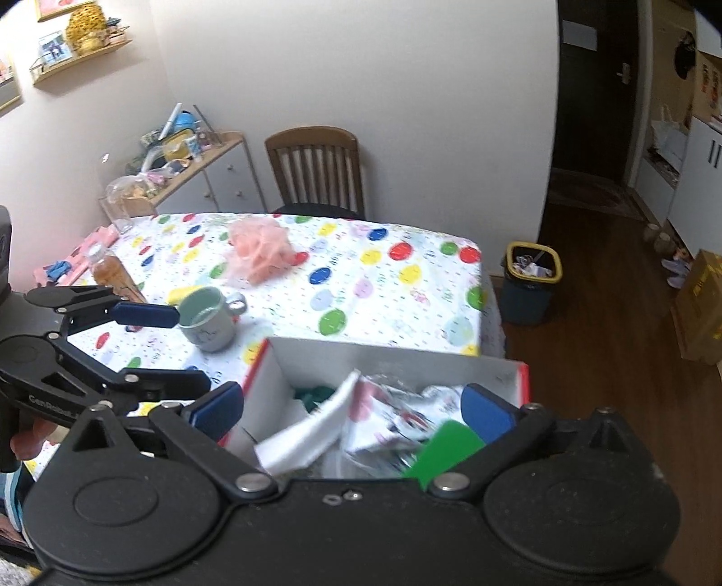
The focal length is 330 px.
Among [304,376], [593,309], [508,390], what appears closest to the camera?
[508,390]

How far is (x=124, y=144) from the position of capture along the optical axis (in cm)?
104.3

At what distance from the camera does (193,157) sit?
1156 millimetres

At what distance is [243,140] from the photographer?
4.330 feet

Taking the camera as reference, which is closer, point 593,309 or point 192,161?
point 192,161

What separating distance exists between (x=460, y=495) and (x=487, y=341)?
48.5cm

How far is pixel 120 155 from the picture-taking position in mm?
1011

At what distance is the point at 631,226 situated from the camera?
171.9 cm

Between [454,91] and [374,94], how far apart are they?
29.1cm

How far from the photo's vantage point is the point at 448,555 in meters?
0.039

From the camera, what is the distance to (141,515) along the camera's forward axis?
0.131 ft

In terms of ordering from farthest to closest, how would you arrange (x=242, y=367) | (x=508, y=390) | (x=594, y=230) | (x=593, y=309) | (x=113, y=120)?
(x=594, y=230) > (x=593, y=309) > (x=113, y=120) > (x=242, y=367) > (x=508, y=390)

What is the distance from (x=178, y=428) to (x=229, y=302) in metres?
0.431

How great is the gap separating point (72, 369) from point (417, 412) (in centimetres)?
29.2

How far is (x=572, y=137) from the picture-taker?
6.623 feet

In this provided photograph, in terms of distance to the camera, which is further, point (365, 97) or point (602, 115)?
point (602, 115)

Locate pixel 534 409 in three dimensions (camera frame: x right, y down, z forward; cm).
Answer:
(5.4, 3.1, 8.8)

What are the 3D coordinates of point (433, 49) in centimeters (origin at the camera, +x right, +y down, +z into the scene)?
(26.8, -86.9, 86.2)

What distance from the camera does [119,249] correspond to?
824 mm

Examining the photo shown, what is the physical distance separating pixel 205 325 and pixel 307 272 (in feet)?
0.711

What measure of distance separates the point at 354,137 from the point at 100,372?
1169 mm

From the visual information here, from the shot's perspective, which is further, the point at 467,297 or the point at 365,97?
the point at 365,97

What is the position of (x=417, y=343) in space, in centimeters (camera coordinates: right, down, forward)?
(8.8, 5.0, 46.0)
